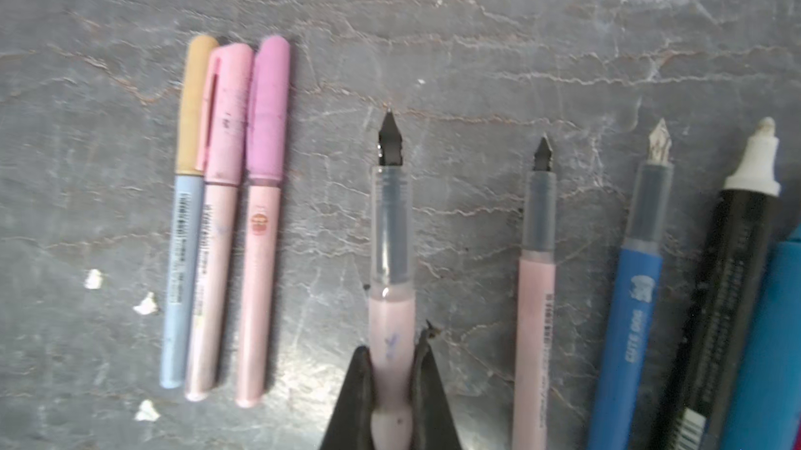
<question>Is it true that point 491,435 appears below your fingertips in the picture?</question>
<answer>Yes</answer>
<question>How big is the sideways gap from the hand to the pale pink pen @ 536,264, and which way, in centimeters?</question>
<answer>Right 5.2 cm</answer>
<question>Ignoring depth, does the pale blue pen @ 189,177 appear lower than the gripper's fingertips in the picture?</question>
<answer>No</answer>
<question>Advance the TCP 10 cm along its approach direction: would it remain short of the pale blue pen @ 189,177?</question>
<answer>No</answer>
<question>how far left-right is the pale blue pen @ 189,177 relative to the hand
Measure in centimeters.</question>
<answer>Left 8.6 cm</answer>
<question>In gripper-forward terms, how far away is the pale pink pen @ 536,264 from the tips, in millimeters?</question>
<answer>Approx. 30 mm</answer>
